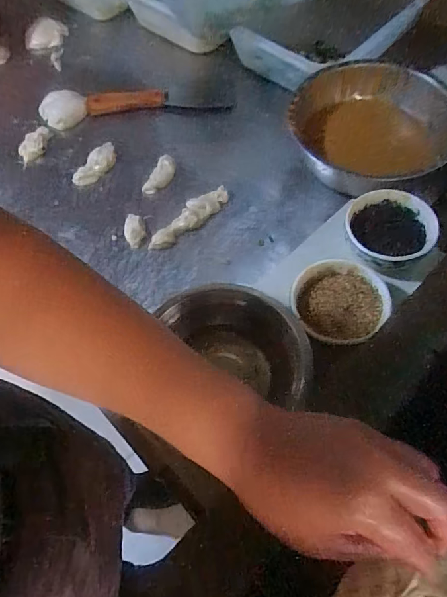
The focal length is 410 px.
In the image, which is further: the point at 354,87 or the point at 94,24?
the point at 94,24

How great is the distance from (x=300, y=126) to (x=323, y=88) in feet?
0.18

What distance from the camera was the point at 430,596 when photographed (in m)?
0.25

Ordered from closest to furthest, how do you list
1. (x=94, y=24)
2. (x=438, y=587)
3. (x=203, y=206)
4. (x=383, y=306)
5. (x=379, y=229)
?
(x=438, y=587)
(x=383, y=306)
(x=379, y=229)
(x=203, y=206)
(x=94, y=24)

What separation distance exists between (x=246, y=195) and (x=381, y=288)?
0.770 ft

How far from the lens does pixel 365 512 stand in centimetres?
20.8

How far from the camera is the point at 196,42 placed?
688mm

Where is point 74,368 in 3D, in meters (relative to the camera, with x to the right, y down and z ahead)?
(-0.100, 0.047, 0.276)

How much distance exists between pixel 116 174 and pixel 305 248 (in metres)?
0.30

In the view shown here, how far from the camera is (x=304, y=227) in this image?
1.683 feet

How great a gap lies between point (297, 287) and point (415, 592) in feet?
0.84

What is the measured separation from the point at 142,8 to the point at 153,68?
141 mm

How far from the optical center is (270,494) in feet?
0.76

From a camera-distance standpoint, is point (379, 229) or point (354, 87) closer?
point (379, 229)

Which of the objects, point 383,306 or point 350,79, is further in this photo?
point 350,79

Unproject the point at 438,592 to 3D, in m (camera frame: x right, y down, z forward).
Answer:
(0.128, 0.175, 0.247)

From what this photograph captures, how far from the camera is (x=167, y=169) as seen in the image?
57.8cm

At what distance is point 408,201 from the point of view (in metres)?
0.45

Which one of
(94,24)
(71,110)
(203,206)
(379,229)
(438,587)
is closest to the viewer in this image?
(438,587)

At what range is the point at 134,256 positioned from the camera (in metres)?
0.53

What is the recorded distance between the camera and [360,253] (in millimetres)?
439

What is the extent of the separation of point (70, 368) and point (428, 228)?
383 mm

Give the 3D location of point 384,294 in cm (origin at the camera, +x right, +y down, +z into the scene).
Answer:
(15.9, -0.4, 40.8)
